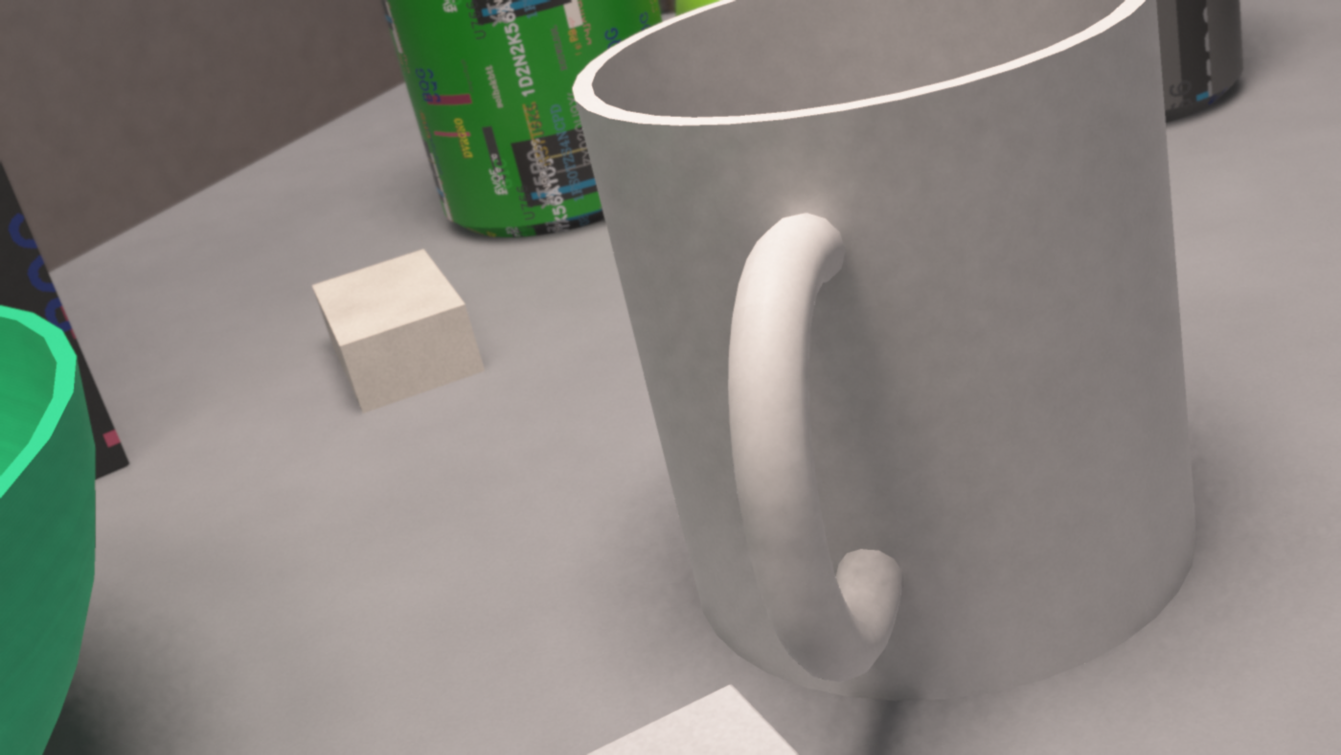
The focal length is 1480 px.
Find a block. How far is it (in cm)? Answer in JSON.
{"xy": [397, 330], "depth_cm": 37.2}
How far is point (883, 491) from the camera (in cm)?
21.5
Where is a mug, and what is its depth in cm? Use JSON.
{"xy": [923, 332], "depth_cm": 20.3}
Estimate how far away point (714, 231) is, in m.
0.206
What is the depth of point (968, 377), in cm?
20.6
